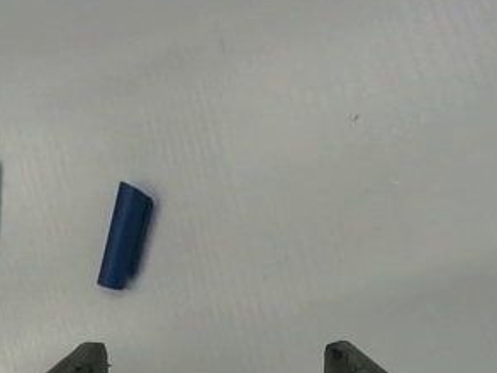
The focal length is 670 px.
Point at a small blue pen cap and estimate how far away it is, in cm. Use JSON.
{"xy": [131, 217], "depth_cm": 25.9}
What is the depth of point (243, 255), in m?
0.260
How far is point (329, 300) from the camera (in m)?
0.254
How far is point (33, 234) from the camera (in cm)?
27.5
